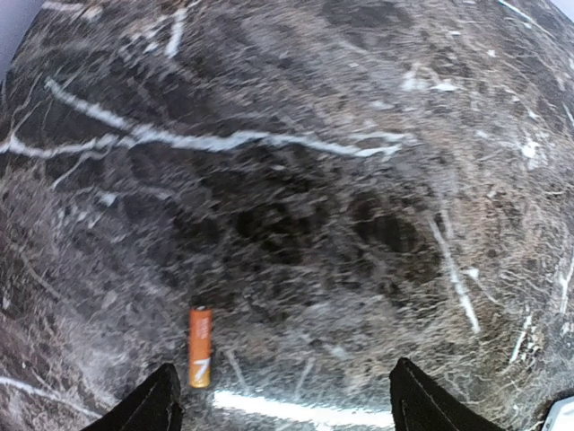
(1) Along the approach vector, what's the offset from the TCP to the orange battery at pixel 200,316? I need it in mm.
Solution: approximately 49 millimetres
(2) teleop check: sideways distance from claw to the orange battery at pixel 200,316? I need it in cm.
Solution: 4.2 centimetres left
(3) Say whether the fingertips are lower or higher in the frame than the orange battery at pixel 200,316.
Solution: lower
